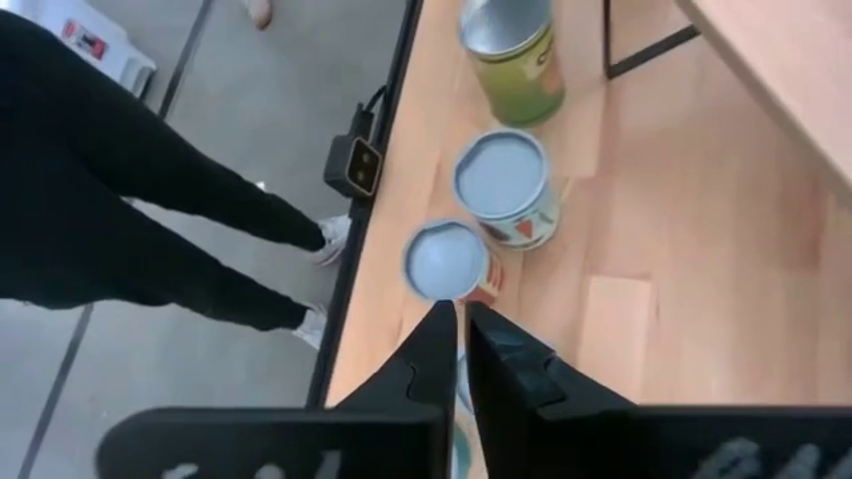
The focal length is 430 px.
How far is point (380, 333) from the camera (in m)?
0.369
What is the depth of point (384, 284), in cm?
38.2
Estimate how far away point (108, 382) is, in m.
1.594
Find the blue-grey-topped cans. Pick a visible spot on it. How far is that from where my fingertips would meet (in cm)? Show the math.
Where the fingertips would meet: at (463, 316), depth ≈ 10.9 cm
Blue-grey-topped cans: at (446, 260), depth ≈ 30.9 cm
Forward = object depth - fingertip depth = 30.9 - 10.9 = 20.0 cm
Right of the fingertips ≈ 0.7 cm
Down from the fingertips ≈ -0.6 cm
Straight-line distance = sqrt(forward^2 + right^2 + down^2) = sqrt(20.0^2 + 0.7^2 + (-0.6)^2) = 20.0 cm
